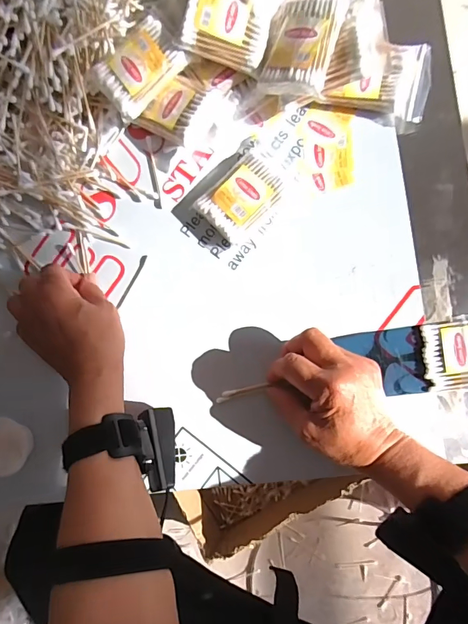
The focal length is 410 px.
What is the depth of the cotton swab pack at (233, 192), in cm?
38.7
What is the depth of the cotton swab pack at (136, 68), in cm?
37.6
